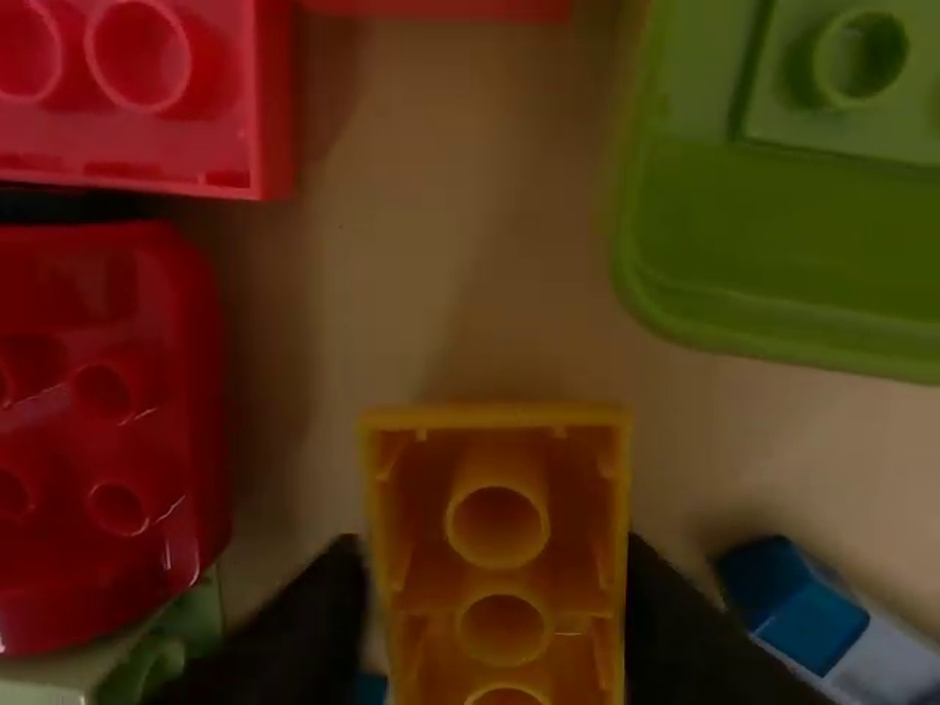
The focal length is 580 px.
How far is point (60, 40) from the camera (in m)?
0.067
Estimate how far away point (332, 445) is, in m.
0.099
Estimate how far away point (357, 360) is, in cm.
9.4
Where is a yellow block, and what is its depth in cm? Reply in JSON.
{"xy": [503, 575], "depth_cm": 7.7}
